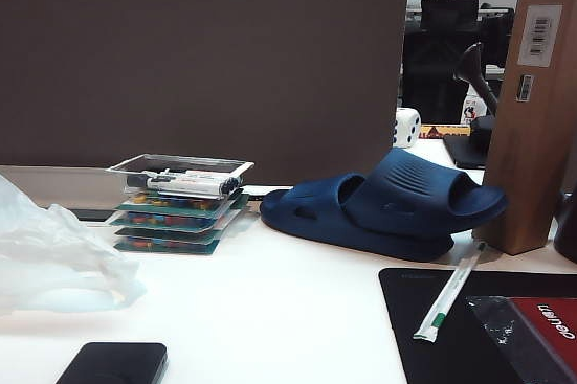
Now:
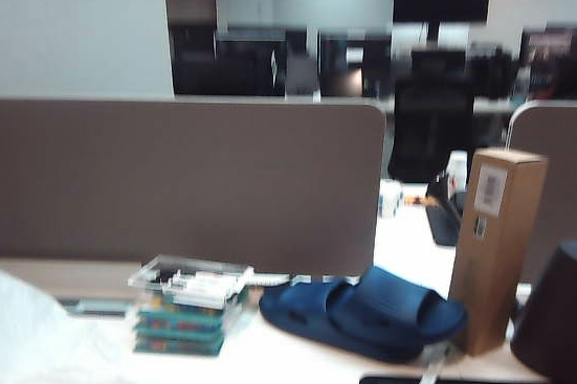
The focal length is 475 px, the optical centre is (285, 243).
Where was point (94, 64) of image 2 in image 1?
hidden
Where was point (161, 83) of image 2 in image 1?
hidden
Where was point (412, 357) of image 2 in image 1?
[439, 254]
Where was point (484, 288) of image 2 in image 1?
[529, 165]
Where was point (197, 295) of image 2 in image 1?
[187, 186]
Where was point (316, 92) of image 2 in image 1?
hidden
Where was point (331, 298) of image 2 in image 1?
[343, 190]
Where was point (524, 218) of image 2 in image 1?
out of view
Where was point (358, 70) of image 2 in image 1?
hidden
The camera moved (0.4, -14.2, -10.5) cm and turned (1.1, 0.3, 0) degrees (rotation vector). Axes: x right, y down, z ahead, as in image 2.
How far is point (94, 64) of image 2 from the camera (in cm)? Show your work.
Match in image 1: hidden, so can't triangulate
Depth by eye ≈ 214.3 cm
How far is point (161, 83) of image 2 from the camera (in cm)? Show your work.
Match in image 1: hidden, so can't triangulate
Depth by eye ≈ 242.6 cm
